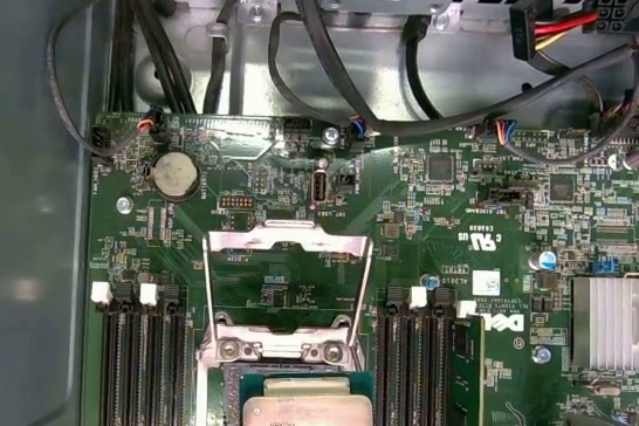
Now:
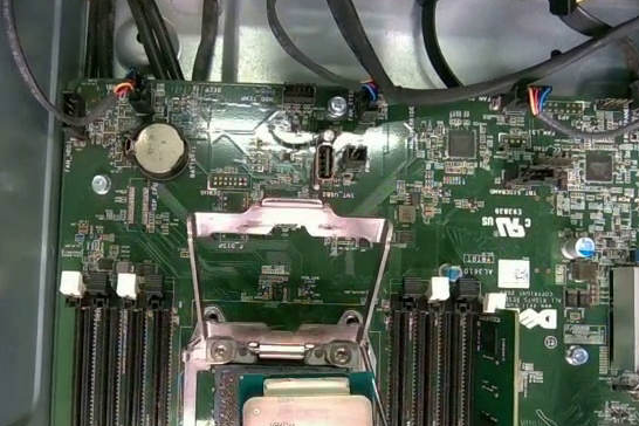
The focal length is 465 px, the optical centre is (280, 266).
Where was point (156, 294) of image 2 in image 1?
[173, 301]
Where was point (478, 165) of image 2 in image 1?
[454, 187]
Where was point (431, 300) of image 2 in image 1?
[411, 306]
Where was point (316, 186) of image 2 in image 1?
[312, 207]
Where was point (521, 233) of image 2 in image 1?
[492, 247]
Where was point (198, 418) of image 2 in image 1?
[209, 409]
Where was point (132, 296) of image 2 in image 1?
[153, 303]
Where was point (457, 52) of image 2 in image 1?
[436, 85]
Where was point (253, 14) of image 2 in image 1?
[257, 53]
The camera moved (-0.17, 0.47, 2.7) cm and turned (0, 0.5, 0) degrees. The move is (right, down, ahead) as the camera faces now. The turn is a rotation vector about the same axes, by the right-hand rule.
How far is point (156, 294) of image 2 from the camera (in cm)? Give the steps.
Match in image 1: (173, 301)
Lens distortion: small
With the camera's turn undone = (173, 301) rotated by (0, -0.5, 0) degrees = (169, 301)
Disparity in x = 169 − 156 = 13 px
Pixels from centre = 169 − 280 = -111 px
Depth = (focal length × move right − pixels from centre × move ahead) ÷ disparity = (465 × (-0.17) − (-111) × 2.7) ÷ 13 = (-79.05 − (-299.7)) ÷ 13 = 220.65 ÷ 13 = 17.0 cm
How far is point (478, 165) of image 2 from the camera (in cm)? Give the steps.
Match in image 1: (454, 187)
Lens distortion: small
With the camera's turn undone = (454, 187) rotated by (0, -0.5, 0) degrees = (449, 187)
Disparity in x = 449 − 478 = -29 px
Pixels from centre = 449 − 280 = 169 px
Depth = (focal length × move right − pixels from centre × move ahead) ÷ disparity = (465 × (-0.17) − 169 × 2.7) ÷ (-29) = (-79.05 − 456.3) ÷ (-29) = -535.35 ÷ (-29) = 18.5 cm
